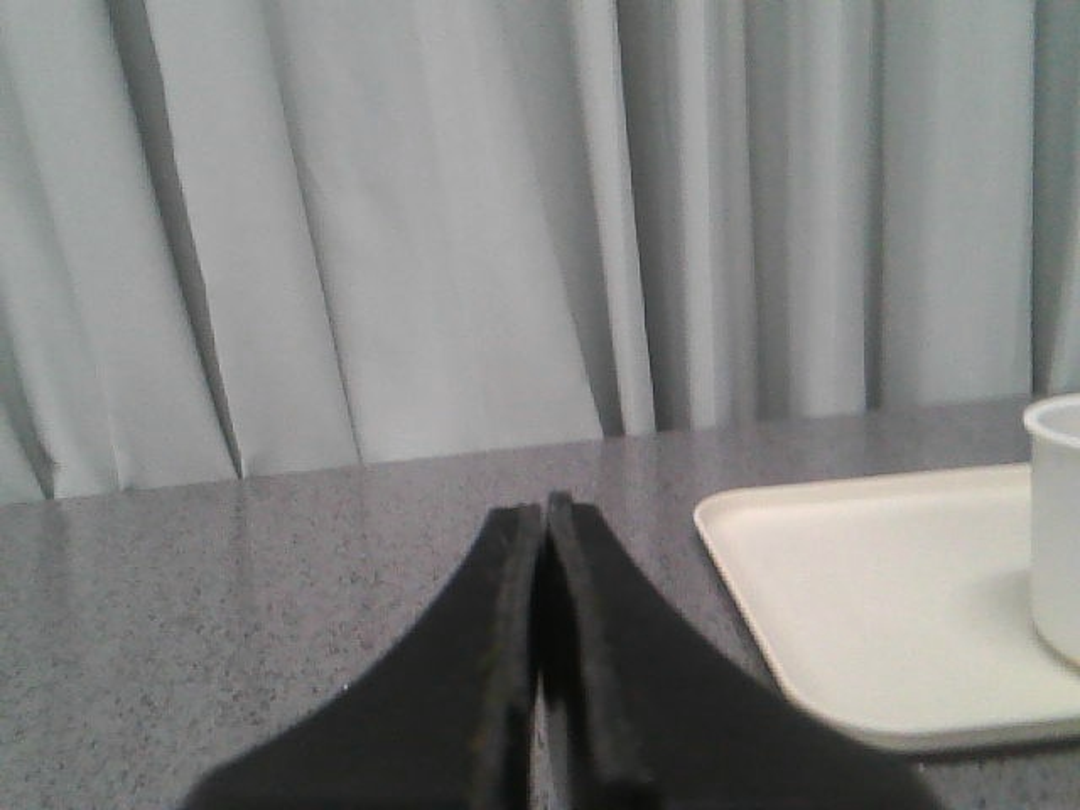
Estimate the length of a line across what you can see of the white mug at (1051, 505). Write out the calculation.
Actual size ≈ 9.2 cm
Edges: (1051, 399), (1051, 645)
Size in the image = 645 − 399 = 246 px
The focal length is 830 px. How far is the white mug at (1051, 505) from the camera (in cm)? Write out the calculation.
Depth = focal length × actual size ÷ size in the image = 830 × 9.2 ÷ 246 = 31.0 cm
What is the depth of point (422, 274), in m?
0.622
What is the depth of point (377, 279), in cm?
62.8
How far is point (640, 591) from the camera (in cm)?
9.2
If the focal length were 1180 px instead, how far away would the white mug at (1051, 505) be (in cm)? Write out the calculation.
Depth = focal length × actual size ÷ size in the image = 1180 × 9.2 ÷ 246 = 44.1 cm
